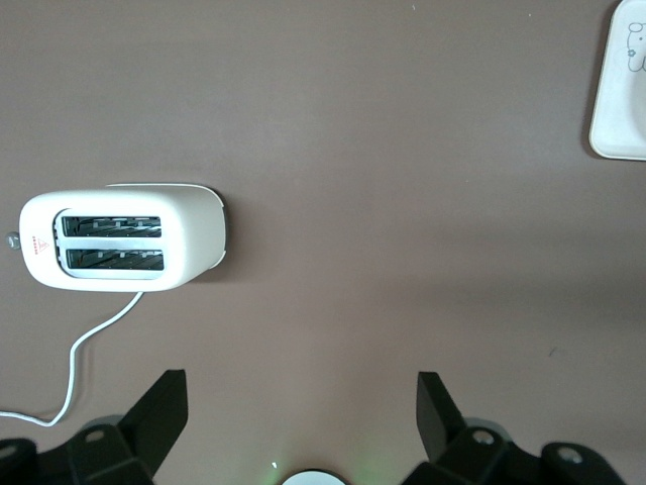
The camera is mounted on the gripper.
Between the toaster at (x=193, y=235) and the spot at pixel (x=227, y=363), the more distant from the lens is the spot at pixel (x=227, y=363).
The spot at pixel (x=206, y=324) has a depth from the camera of 664 millimeters.
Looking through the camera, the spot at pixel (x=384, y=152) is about 594 millimeters away.
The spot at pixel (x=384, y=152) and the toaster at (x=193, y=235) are 303 millimeters apart.
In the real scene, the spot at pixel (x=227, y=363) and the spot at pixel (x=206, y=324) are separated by 77 millimeters, point to point.
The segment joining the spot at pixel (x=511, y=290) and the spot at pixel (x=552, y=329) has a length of 96 millimeters.
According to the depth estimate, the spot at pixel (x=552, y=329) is 625 millimeters from the camera.
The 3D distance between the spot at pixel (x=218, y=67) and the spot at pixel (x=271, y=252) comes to 293 millimeters.
